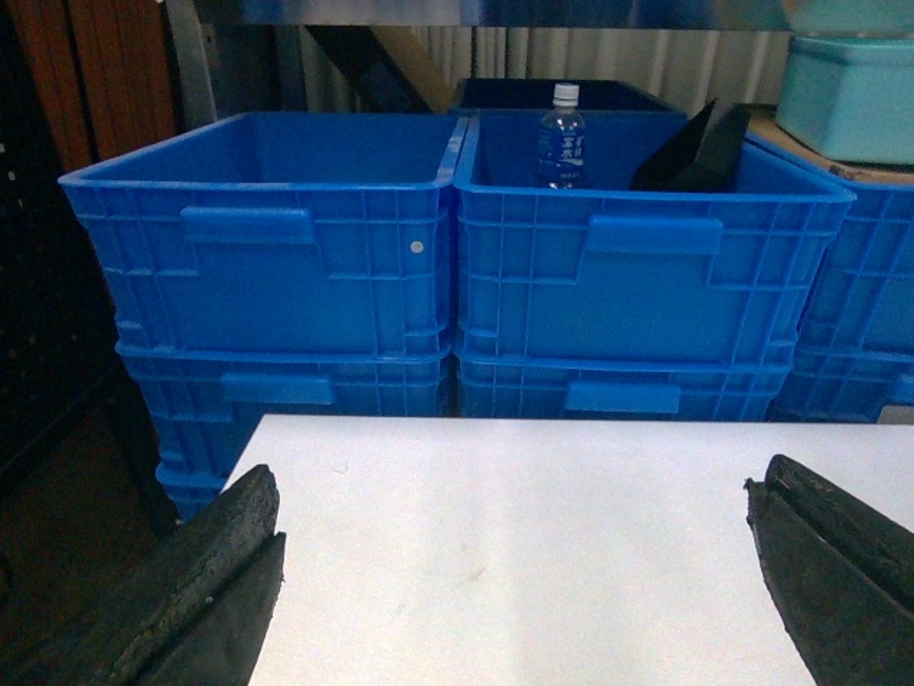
(1) What is the distance between the camera and the deep blue crate at 500,386?
Solution: The distance from the camera to the deep blue crate at 500,386 is 21.2 in.
(2) distance from camera to the large blue crate at 601,270?
Solution: Relative to the camera, the large blue crate at 601,270 sits at a depth of 18.8 in.
(3) How long is it, the deep blue crate at 500,386?
Solution: The overall length of the deep blue crate at 500,386 works out to 11.6 in.
(4) Measure the deep blue crate at 500,386 to the large blue crate at 601,270, straight line.
Solution: The deep blue crate at 500,386 and the large blue crate at 601,270 are 5.6 in apart.
